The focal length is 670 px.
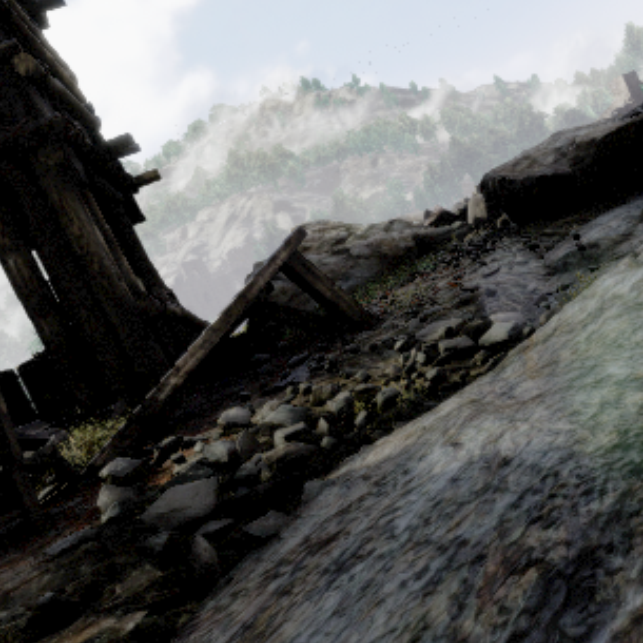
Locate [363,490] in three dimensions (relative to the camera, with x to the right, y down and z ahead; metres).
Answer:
(0.16, 0.55, 2.33)

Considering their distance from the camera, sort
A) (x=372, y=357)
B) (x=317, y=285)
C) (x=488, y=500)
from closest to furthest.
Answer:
(x=488, y=500) < (x=372, y=357) < (x=317, y=285)

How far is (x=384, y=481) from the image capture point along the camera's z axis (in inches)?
89.8

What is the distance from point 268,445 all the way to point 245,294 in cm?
158

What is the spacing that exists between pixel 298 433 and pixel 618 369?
1457 millimetres

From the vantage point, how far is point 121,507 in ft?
9.22

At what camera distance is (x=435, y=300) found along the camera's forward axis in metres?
5.06

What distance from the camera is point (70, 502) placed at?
11.7 ft

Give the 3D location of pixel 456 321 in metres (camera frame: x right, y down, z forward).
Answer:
(0.87, -0.01, 4.20)

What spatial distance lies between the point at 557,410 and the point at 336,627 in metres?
0.88

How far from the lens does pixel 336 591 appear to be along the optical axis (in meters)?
1.68

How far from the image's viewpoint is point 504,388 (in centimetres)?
255

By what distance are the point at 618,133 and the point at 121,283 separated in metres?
5.38

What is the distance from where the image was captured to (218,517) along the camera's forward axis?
2709 mm

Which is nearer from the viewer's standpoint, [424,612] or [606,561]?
[606,561]

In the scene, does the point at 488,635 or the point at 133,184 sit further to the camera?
the point at 133,184

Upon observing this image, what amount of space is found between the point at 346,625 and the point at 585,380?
3.68 ft

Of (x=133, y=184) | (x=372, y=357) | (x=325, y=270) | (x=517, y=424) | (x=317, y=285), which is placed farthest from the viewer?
(x=133, y=184)

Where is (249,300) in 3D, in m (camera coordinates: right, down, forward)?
(-0.44, -0.16, 4.61)

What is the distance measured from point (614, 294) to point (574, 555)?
2166 millimetres

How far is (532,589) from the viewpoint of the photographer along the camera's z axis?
1.14 metres

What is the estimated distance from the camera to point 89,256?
279 inches

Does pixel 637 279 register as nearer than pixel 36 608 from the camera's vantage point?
No
